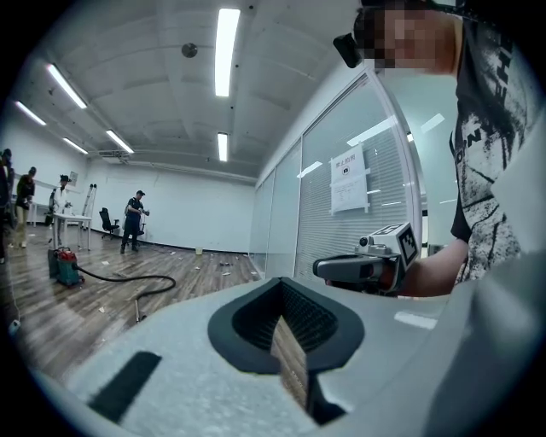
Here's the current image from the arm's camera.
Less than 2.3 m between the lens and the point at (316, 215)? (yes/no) Yes.
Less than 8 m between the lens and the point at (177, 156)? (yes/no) Yes.
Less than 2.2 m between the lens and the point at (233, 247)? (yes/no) No.
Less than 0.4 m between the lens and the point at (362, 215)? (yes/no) No.
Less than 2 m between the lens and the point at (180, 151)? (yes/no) No.
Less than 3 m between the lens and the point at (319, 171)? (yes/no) Yes.
